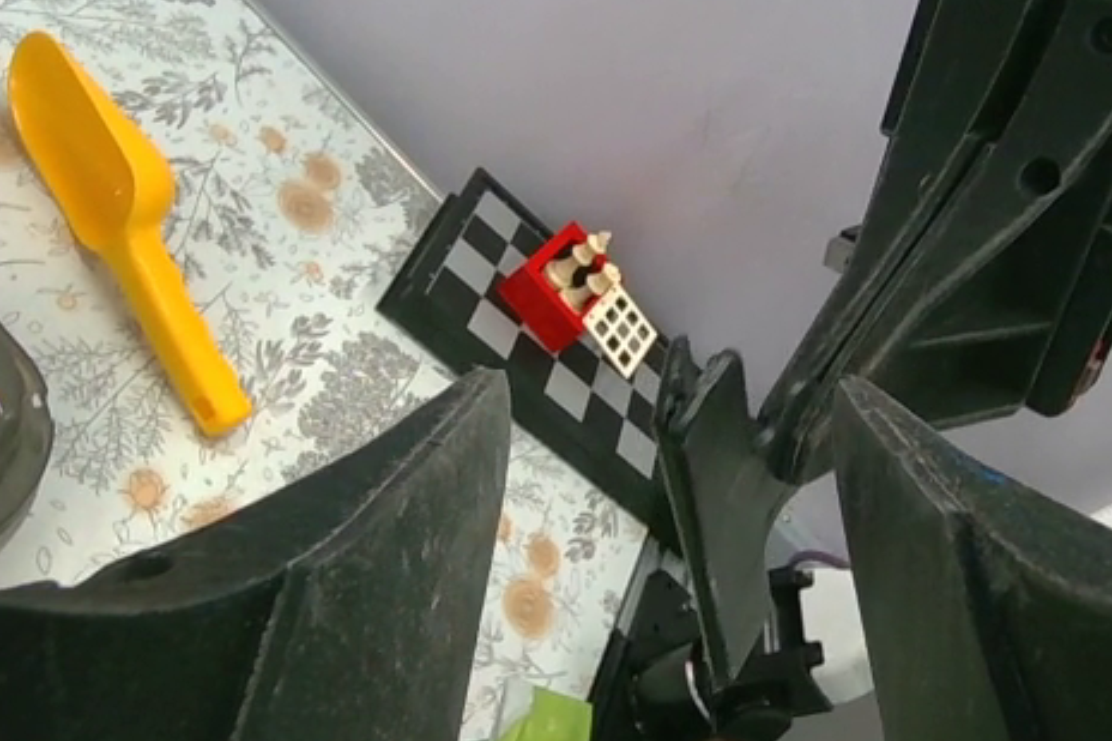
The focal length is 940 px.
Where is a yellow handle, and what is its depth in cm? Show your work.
Position in the image: (147, 272)
Edges: (127, 238), (230, 430)
Apparent span = √((230 − 127)² + (430 − 238)²) = 218 px
Physical span ≈ 11.2 cm
Depth = focal length × physical span ÷ apparent span = 940 × 11.2 ÷ 218 = 48.3 cm
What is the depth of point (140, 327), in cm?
49.9
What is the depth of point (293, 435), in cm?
53.4
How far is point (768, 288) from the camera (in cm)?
77.4
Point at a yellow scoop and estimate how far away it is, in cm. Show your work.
Position in the image: (109, 178)
Edges: (27, 36), (246, 416)
Apparent span = √((246 − 27)² + (416 − 36)²) = 439 px
Physical span ≈ 22.9 cm
Depth = focal length × physical span ÷ apparent span = 940 × 22.9 ÷ 439 = 49.0 cm
